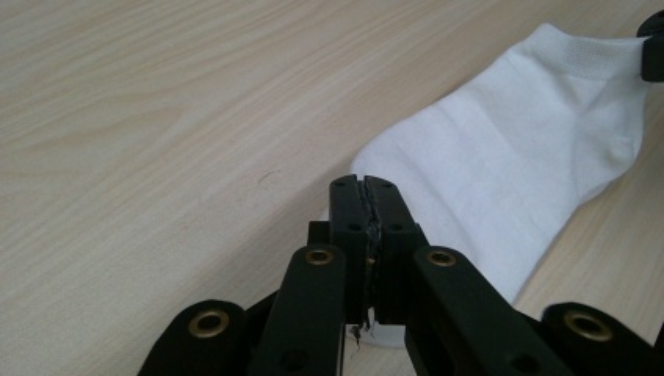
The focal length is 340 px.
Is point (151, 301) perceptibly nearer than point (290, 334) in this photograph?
No

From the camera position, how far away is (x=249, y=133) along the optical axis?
0.576ft

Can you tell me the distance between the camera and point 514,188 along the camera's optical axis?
0.14m

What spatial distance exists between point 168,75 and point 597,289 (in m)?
0.25

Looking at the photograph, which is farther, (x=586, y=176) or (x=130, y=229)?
(x=586, y=176)

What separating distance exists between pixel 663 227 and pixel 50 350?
295 mm

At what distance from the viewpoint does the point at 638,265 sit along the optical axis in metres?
0.17

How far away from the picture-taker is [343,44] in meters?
0.22

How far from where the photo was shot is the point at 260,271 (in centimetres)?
14.4

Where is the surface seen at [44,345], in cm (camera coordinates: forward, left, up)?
(12.1, 10.3, -5.6)

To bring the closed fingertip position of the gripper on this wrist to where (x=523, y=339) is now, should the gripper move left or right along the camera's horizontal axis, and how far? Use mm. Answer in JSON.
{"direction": "right", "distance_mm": 18}

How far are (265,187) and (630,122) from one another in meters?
0.20

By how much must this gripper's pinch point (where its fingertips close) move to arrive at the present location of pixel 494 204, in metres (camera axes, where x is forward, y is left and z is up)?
(0.018, -0.053, 0.001)

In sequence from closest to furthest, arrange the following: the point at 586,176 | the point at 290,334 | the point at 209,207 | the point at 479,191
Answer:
the point at 290,334 < the point at 479,191 < the point at 209,207 < the point at 586,176

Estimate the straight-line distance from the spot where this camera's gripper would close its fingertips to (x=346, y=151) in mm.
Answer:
72

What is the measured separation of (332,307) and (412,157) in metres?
0.08

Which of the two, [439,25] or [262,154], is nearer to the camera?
[262,154]

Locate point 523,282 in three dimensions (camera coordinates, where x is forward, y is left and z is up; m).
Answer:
(0.155, -0.088, -0.043)

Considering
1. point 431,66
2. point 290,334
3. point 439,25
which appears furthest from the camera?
point 439,25

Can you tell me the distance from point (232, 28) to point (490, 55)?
174 millimetres

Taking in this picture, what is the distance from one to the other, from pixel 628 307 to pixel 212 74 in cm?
24.4

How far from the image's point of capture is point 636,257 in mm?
177

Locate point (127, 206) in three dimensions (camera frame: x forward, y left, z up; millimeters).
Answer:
(149, 90, -8)

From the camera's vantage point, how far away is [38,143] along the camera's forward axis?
156 mm

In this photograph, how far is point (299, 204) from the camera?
16.2cm

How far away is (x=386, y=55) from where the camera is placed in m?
0.22

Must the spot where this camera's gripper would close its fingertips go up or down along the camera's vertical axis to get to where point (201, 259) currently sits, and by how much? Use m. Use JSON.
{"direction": "down", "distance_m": 0.023}
